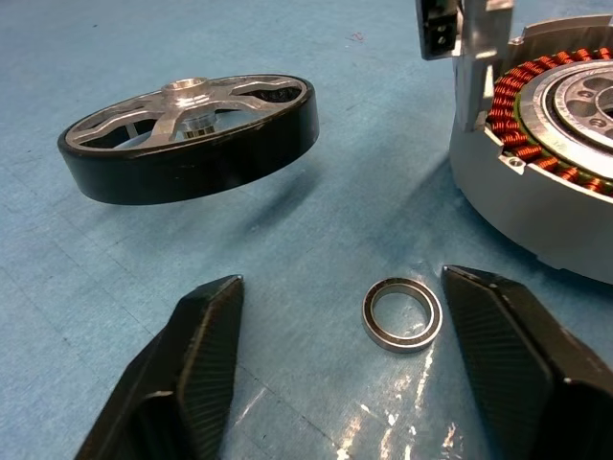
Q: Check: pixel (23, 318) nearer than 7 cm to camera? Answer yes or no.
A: no
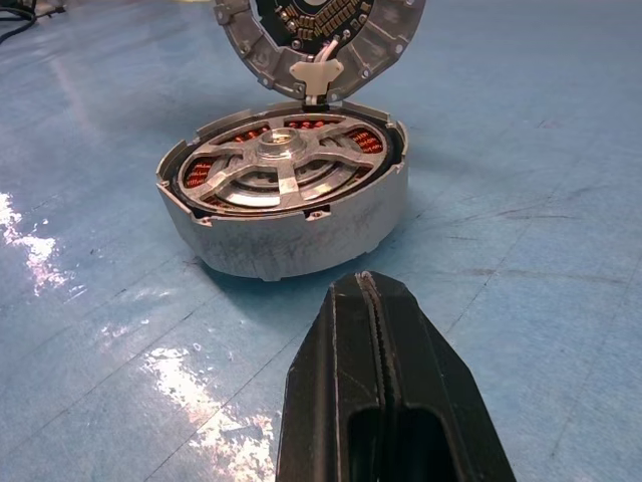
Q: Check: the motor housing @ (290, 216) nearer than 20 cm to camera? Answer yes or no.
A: yes
